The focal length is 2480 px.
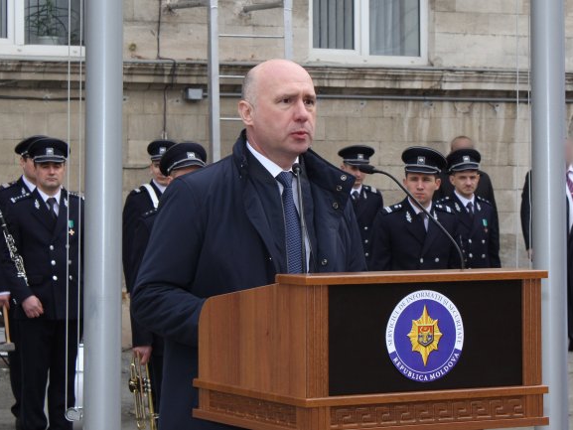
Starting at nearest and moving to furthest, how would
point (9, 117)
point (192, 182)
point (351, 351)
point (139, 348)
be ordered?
point (351, 351) → point (192, 182) → point (139, 348) → point (9, 117)

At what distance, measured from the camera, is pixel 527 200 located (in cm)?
2099

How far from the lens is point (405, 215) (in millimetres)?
18478

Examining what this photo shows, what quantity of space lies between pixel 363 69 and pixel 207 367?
2075cm

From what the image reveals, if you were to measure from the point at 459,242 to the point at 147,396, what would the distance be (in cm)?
363

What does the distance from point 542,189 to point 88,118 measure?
2302mm

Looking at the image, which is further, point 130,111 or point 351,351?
point 130,111

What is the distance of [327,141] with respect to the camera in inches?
1064

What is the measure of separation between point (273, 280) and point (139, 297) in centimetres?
40

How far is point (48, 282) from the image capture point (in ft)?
56.3

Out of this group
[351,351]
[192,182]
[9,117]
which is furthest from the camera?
[9,117]

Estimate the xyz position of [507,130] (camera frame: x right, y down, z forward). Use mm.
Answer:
(2511, -957, 28100)

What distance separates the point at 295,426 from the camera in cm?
586

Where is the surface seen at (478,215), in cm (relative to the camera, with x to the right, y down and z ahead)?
(151, 0, 1955)

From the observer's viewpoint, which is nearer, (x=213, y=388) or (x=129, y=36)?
(x=213, y=388)

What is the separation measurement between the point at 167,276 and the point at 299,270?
0.38m

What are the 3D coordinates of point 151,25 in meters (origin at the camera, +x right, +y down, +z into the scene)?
(-1.40, -1.97, 25.73)

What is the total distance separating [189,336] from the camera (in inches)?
265

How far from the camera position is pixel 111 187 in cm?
957

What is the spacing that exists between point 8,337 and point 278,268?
36.1ft

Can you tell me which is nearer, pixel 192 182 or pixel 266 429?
pixel 266 429

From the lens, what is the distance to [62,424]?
17119 mm

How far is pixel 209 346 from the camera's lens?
651 centimetres
